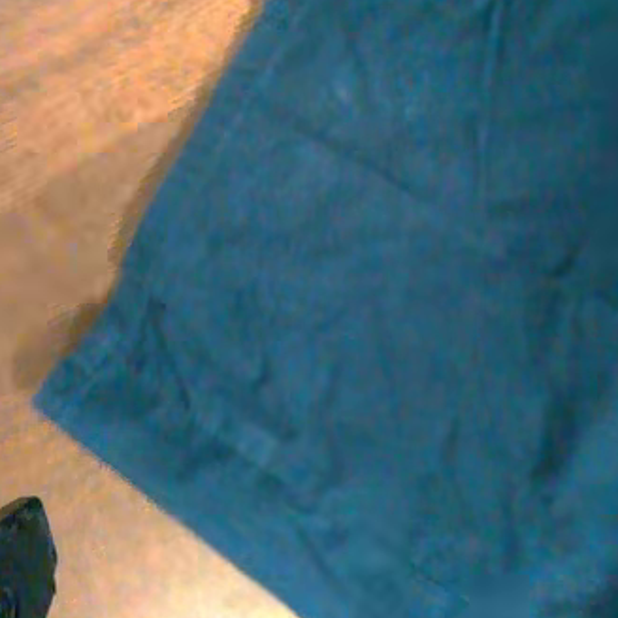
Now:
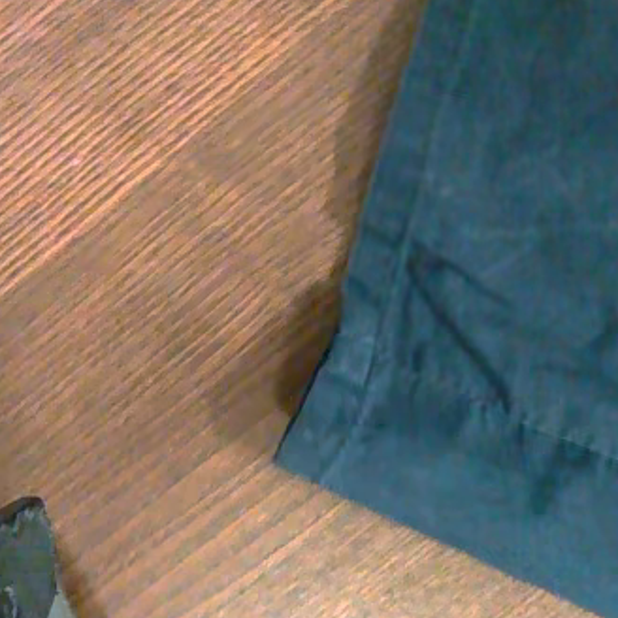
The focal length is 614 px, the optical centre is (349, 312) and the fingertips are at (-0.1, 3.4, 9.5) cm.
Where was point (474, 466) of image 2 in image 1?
[150, 437]
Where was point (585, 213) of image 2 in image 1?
[265, 294]
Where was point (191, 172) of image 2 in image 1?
[31, 211]
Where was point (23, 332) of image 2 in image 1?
out of view
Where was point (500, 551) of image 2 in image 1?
[156, 495]
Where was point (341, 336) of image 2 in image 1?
[86, 338]
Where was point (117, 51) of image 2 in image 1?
[0, 124]
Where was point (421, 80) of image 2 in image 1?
[174, 186]
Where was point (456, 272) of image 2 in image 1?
[172, 314]
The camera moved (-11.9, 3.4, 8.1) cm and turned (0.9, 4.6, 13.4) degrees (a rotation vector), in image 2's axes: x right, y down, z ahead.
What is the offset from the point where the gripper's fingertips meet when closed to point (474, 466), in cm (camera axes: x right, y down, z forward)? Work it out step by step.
Match in image 1: (150, 437)
Lens distortion: small
Corrected for the turn = (150, 437) rotated by (-0.9, -4.6, -13.4) degrees = (131, 501)
Shift in x = 131 − 474 = -343 px
Pixels from centre = 131 − 349 = -218 px
Depth = (focal length × move right − pixels from centre × move ahead) / shift = (614 × (-11.9) − (-218) × 8.1) / (-343) = (-7306.6 − (-1765.8)) / (-343) = -5540.8 / (-343) = 16.2 cm
Right of the camera = (x − centre x) × depth / focal length = (474 − 349) × 16.2 / 614 = 3.3 cm
Down from the camera = (y − centre y) × depth / focal length = (466 − 312) × 16.2 / 614 = 4.1 cm
From the fingertips = (right, down, depth) − fingertips = (3.3, 4.1, 16.2) − (-0.1, 3.4, 9.5) = (3.4, 0.7, 6.7) cm
If I closed now, would that point be between the fingertips? no
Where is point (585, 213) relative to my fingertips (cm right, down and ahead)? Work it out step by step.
Match in image 1: (265, 294)
Lens distortion: small
Corrected for the turn = (265, 294) rotated by (-0.9, -4.6, -13.4) degrees = (214, 329)
Shift in x = 214 − 585 = -371 px
Pixels from centre = 214 − 349 = -135 px
Depth = (focal length × move right − pixels from centre × move ahead) / shift = (614 × (-11.9) − (-135) × 8.1) / (-371) = (-7306.6 − (-1093.5)) / (-371) = -6213.1 / (-371) = 16.7 cm
Right of the camera = (x − centre x) × depth / focal length = (585 − 349) × 16.7 / 614 = 6.4 cm
Down from the camera = (y − centre y) × depth / focal length = (213 − 312) × 16.7 / 614 = -2.7 cm
From the fingertips = (right, down, depth) − fingertips = (6.4, -2.7, 16.7) − (-0.1, 3.4, 9.5) = (6.5, -6.1, 7.2) cm
If I closed now, would that point be between the fingertips? no
